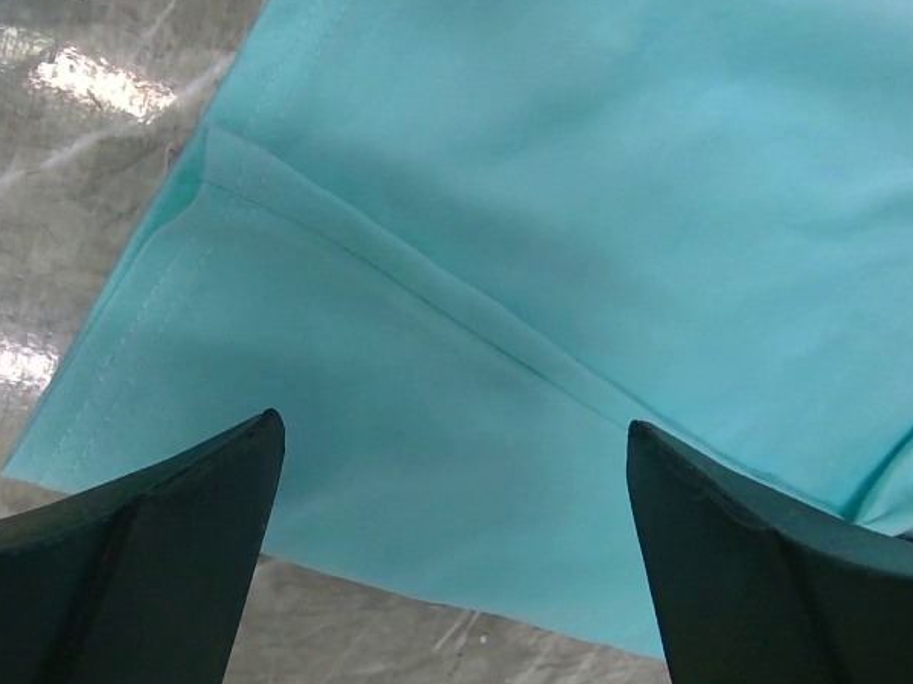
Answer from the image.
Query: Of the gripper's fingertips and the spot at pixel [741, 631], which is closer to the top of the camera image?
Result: the gripper's fingertips
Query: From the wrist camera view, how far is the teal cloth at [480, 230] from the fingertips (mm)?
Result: 76
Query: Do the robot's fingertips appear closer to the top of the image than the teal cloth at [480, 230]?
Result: no
